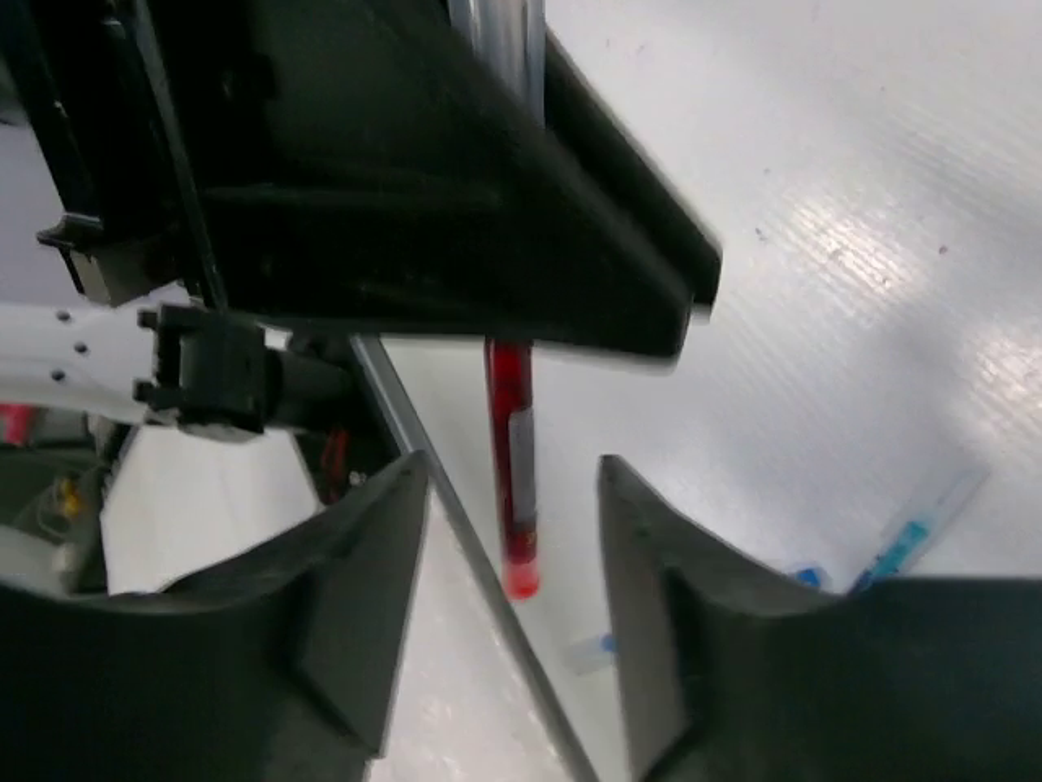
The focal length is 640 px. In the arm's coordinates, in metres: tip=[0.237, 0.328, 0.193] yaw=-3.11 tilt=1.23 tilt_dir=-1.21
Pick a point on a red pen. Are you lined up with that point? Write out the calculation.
Red pen: pixel (513, 450)
Going straight down, the gripper lands at: (797, 499)
Error right in the image ≈ 0.009 m (measured in the arm's xy plane; from this camera angle, the point appears left of the landing spot)
Error up in the image ≈ 0.003 m
Image right, in the arm's axes = (cos(yaw), sin(yaw)) = (cos(-3.11), sin(-3.11)) = (-1.000, -0.032)
Image up, in the arm's axes = (-sin(yaw), cos(yaw)) = (0.032, -1.000)
Move = error right * image right + error up * image up = 0.009 * (-1.000, -0.032) + 0.003 * (0.032, -1.000) = (-0.009, -0.003) m
New position = tip + move = (0.237, 0.328) + (-0.009, -0.003) = (0.228, 0.325) m
Distance to move = sqrt((-0.009)^2 + (-0.003)^2) = 0.009 m
Lined up (within 0.02 m)? 0.009 < 0.02, so yes
